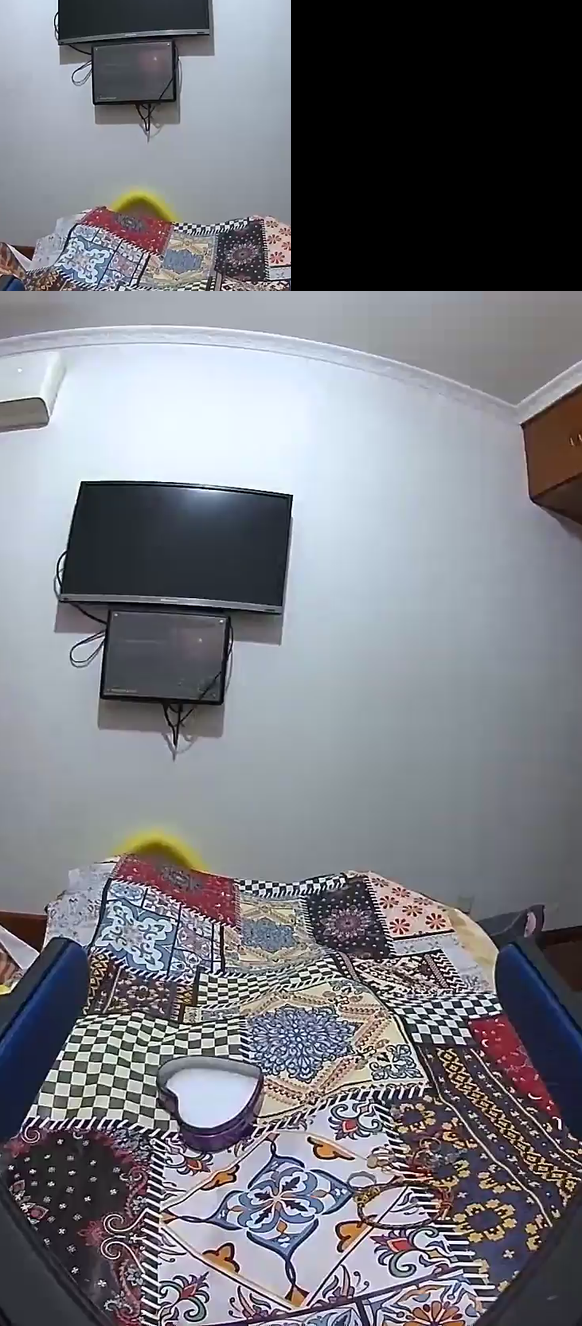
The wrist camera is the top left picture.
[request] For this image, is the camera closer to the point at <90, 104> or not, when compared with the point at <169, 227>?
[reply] No.
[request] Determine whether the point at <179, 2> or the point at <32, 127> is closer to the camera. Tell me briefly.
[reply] I'd say the point at <179, 2>.
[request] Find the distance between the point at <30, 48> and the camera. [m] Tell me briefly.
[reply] 1.71 metres, roughly.
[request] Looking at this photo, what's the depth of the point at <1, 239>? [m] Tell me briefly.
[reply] 1.86 metres, roughly.
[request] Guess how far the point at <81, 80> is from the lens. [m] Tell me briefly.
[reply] It's about 1.69 metres away.
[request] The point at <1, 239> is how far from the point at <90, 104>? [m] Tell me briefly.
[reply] Somewhere around 0.97 metres.
